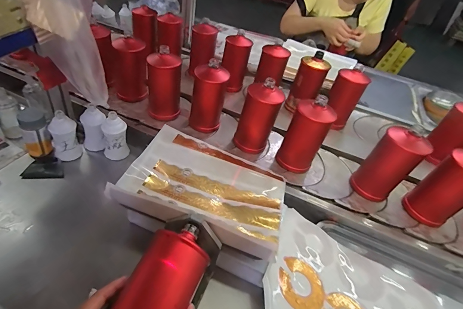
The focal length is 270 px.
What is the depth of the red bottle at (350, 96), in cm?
80.0
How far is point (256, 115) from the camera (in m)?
0.628
